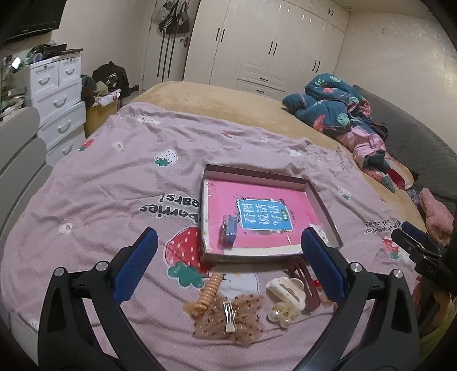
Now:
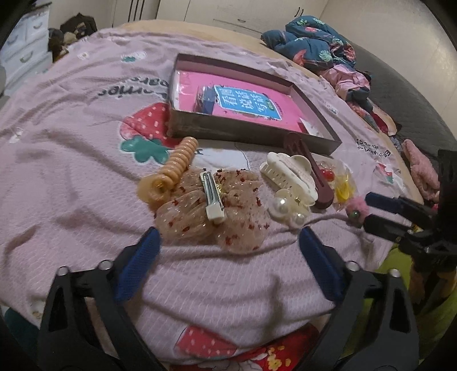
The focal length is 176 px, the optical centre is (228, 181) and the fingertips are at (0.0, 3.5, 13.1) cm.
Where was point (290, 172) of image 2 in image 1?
[286, 292]
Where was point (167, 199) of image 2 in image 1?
[203, 316]
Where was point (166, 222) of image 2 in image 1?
[202, 330]
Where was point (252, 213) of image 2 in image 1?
[252, 326]
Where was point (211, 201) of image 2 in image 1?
[229, 322]
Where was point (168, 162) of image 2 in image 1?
[203, 294]
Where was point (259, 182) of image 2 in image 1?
[263, 300]
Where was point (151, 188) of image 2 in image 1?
[193, 310]
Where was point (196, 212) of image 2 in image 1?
[219, 325]
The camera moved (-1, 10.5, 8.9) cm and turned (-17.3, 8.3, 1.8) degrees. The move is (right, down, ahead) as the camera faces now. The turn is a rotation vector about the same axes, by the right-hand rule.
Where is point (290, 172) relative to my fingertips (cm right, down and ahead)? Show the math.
Same point in image 1: (286, 292)
Lens distortion: too large to triangulate
Estimated depth ≈ 18.6 cm
Right of the camera ≈ 6.9 cm
Down from the camera ≈ -1.0 cm
Offset = (right, down, depth) − fingertips = (6.9, -1.0, 18.6) − (0.0, 3.5, 13.1) = (6.9, -4.5, 5.5) cm
Between the fingers? no
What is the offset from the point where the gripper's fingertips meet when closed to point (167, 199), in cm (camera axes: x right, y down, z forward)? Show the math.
Same point in image 1: (203, 316)
Lens distortion: too large to triangulate
Estimated depth ≈ 13.1 cm
Right of the camera ≈ -4.8 cm
Down from the camera ≈ 1.4 cm
Offset = (right, down, depth) − fingertips = (-4.8, 1.4, 13.1) − (0.0, 3.5, 13.1) = (-4.8, -2.1, 0.0) cm
Between the fingers? no
